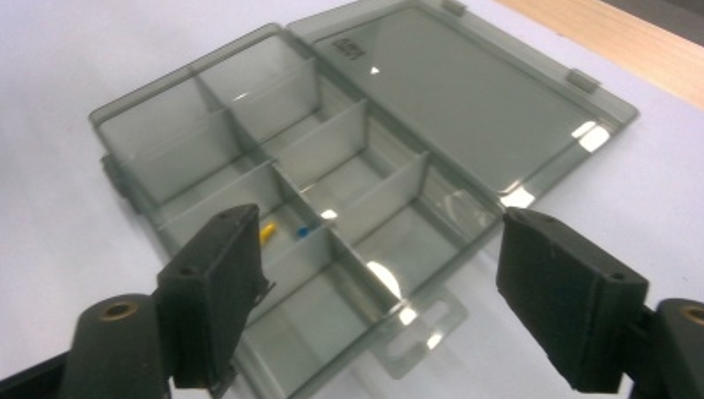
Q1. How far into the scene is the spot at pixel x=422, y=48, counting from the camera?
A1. 30 cm

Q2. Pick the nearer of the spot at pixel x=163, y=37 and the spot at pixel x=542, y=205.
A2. The spot at pixel x=542, y=205

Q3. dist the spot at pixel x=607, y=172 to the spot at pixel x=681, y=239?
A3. 5 cm

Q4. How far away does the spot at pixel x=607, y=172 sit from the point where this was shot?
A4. 23 cm

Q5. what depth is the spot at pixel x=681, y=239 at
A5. 21 cm

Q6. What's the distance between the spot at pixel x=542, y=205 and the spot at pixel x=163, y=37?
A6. 32 cm

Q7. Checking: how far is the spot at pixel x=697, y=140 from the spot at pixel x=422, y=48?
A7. 19 cm

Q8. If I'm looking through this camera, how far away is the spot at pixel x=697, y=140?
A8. 24 cm

